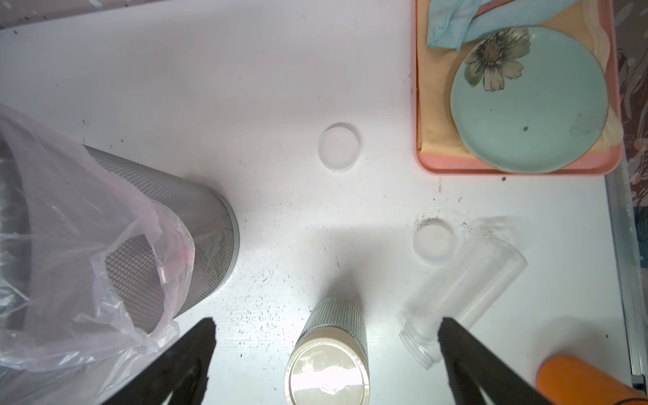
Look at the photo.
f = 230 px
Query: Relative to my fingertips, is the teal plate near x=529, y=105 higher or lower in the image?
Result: higher
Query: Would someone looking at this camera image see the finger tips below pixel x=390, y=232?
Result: yes
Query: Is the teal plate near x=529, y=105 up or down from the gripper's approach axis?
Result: up
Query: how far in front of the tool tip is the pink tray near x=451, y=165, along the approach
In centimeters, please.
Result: 27 centimeters
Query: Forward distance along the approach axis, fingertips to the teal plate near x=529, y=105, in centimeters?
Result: 29 centimeters
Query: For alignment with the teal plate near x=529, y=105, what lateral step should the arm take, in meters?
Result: right: 0.29 meters
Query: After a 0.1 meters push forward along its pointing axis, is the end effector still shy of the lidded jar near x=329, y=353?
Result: no
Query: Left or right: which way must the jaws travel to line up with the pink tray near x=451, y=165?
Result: right
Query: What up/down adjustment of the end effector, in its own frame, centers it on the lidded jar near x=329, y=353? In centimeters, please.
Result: down: 12 centimeters
